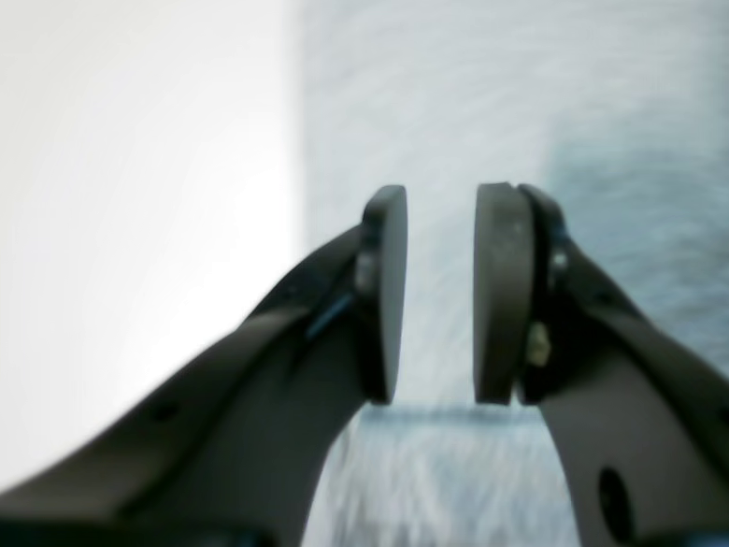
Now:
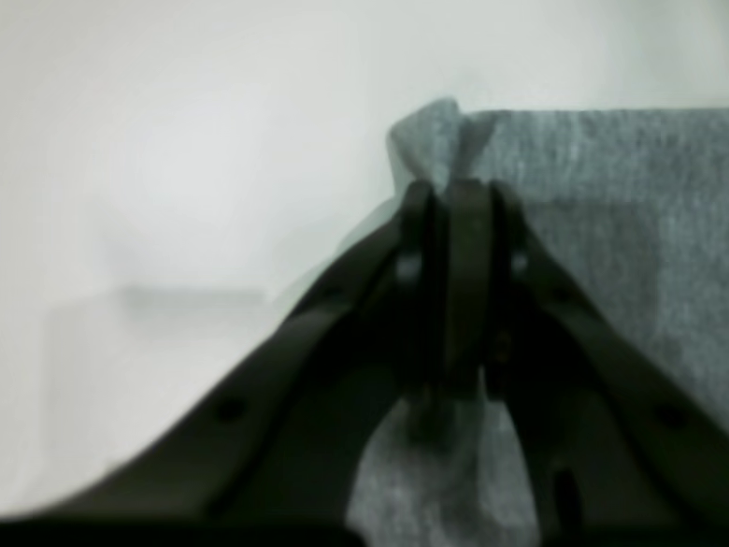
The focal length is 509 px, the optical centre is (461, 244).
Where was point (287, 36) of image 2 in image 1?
out of view
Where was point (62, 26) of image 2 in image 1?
out of view
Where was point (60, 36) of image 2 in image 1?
out of view
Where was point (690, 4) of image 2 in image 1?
out of view
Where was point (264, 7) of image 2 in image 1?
out of view
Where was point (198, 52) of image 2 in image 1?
out of view
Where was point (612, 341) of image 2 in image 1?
on the gripper
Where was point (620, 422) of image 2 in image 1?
on the gripper
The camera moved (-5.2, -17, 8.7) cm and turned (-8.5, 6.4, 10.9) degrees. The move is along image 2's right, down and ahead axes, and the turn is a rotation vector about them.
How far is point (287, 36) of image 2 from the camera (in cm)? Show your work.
Same point in image 1: out of view, so can't triangulate
Depth ≈ 11.1 cm
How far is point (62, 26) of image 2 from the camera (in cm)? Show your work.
Same point in image 1: out of view, so can't triangulate
Depth ≈ 10.6 cm
